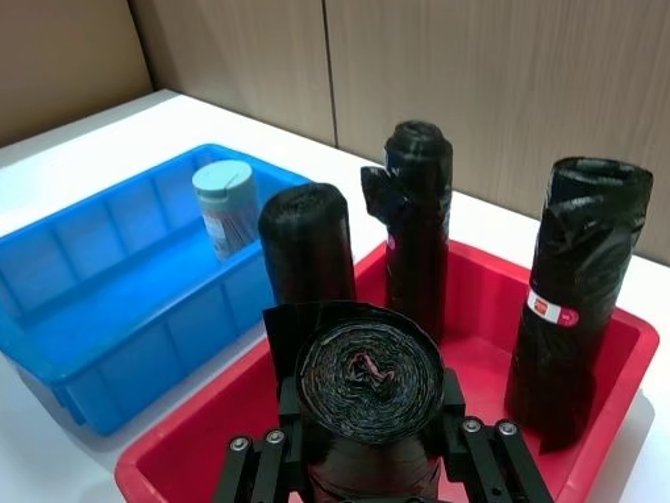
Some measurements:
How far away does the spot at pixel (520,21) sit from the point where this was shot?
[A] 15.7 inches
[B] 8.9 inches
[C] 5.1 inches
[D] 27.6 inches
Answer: [A]
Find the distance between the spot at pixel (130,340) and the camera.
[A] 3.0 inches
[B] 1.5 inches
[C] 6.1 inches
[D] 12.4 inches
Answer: [D]
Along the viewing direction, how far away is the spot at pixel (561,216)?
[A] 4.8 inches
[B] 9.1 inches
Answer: [B]
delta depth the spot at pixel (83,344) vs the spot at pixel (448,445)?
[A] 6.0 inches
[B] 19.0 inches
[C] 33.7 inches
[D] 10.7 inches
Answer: [D]
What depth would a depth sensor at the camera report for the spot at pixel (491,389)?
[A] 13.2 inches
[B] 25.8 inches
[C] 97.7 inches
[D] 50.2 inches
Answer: [A]
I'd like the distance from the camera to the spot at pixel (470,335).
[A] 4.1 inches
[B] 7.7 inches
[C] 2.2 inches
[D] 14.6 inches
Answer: [D]
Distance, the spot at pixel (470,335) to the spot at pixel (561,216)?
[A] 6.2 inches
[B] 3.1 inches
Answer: [A]
